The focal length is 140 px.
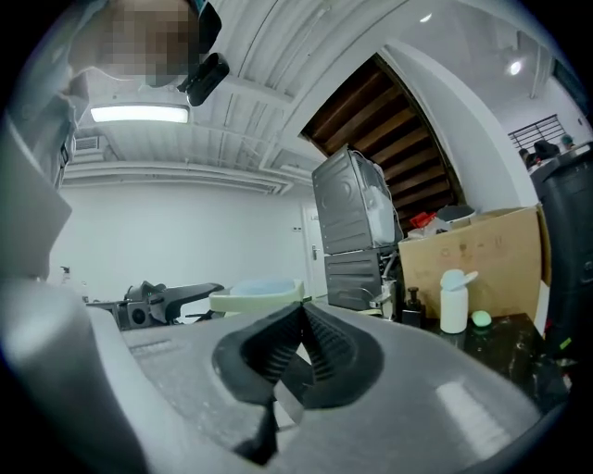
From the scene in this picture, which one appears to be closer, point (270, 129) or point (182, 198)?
point (270, 129)

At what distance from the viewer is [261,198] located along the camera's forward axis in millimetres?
2727

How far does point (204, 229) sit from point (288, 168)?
173.8 cm

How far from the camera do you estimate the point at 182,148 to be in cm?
161.2

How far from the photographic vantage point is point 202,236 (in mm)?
2036

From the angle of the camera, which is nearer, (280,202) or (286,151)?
(286,151)

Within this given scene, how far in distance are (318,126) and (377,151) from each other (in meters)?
0.870

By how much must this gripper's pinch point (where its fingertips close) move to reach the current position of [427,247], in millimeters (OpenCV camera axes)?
(472, -5, 299)

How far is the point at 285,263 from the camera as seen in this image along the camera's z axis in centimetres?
268.9

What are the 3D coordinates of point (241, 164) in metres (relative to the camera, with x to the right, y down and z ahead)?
(-1.085, -1.306, 2.340)

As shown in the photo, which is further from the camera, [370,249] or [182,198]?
[182,198]

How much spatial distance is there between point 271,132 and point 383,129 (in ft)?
4.984

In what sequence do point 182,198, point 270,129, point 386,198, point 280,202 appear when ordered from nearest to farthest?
point 386,198
point 270,129
point 182,198
point 280,202

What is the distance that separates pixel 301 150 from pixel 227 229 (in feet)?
5.808

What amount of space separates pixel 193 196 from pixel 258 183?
121.8 cm

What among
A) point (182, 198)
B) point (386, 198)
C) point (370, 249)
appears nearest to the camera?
point (370, 249)

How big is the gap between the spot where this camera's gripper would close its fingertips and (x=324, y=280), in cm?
316.6

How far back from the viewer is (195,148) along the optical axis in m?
1.720

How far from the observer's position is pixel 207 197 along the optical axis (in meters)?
2.180

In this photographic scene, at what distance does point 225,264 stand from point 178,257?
2.537 feet

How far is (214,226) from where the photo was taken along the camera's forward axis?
2170 mm

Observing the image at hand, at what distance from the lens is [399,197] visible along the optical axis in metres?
1.973

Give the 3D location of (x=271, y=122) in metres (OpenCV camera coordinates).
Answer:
(-0.381, -1.538, 1.609)

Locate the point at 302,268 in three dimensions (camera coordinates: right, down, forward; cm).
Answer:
(5.9, 69.8, 285.0)

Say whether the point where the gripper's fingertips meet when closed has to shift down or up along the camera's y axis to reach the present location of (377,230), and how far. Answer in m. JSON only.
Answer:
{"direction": "up", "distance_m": 0.076}

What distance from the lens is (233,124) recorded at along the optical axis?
1.519 m

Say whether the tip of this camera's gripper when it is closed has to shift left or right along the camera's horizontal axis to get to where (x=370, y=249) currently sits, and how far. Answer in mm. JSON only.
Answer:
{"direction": "right", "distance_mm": 488}
